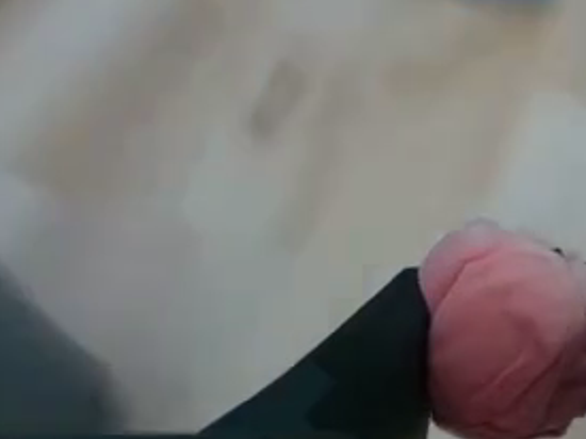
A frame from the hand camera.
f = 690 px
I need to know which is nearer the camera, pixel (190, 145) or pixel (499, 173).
pixel (499, 173)
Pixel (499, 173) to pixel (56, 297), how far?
14.0 centimetres
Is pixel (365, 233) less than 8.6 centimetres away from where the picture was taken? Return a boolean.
false
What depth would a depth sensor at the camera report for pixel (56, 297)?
22.8 centimetres
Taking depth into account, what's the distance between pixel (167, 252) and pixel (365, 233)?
6.2 centimetres
